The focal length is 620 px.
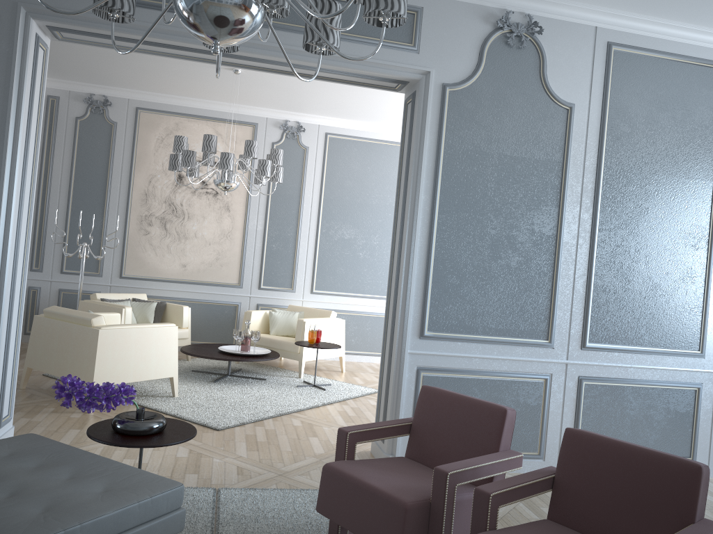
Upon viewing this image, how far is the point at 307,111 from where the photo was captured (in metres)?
6.78

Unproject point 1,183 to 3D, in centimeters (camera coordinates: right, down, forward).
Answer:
(-173, -36, 301)

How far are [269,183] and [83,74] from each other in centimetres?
214

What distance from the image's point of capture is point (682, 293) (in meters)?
3.80

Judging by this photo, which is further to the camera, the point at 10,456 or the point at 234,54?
the point at 234,54

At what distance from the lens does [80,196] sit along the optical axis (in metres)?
6.50

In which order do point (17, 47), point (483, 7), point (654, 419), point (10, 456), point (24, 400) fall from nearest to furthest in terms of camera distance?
point (10, 456) < point (17, 47) < point (483, 7) < point (654, 419) < point (24, 400)

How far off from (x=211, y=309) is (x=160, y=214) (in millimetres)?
1168

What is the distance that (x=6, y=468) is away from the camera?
198 cm

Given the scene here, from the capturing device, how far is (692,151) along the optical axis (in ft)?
12.5

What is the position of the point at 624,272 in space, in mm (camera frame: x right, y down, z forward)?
(1615, 100, 3714)

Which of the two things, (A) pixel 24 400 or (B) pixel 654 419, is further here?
(A) pixel 24 400

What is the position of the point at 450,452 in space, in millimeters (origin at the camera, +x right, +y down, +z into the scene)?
(378, 789, 2473)

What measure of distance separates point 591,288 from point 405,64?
1.70 m

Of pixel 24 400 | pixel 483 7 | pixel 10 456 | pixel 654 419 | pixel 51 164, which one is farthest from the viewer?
pixel 51 164

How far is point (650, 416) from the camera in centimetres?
376

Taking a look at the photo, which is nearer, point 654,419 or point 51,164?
point 654,419

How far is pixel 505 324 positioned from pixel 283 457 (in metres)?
1.48

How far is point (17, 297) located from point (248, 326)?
249cm

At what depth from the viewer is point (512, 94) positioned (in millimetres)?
3561

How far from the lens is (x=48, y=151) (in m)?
6.43

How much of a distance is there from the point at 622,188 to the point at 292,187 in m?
4.00

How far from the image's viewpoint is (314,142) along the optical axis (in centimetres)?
699
